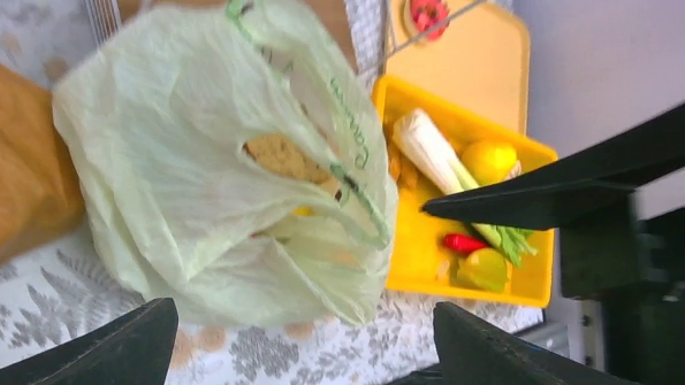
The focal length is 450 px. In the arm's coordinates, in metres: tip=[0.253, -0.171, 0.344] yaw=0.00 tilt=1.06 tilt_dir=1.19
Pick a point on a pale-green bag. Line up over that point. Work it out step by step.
Pale-green bag: at (157, 115)
Where the gripper would land: (112, 295)
Offset right in the image: about -0.006 m (measured parallel to the ground, though from here the point appears right of the landing spot)
Offset up in the image: about 0.118 m
Image right, in the arm's axes = (cos(yaw), sin(yaw)) = (cos(0.00), sin(0.00)) = (1.000, 0.000)
Image up, in the arm's axes = (-sin(yaw), cos(yaw)) = (0.000, 1.000)
Move = offset right * image right + offset up * image up = -0.006 * (1.000, 0.000) + 0.118 * (0.000, 1.000) = (-0.006, 0.118) m
Target = tip + move = (0.253, -0.171) + (-0.006, 0.118) = (0.247, -0.053) m
Distance to move = sqrt((-0.006)^2 + 0.118^2) = 0.118 m
Already lined up (within 0.02 m)? 0.118 >= 0.02, so no
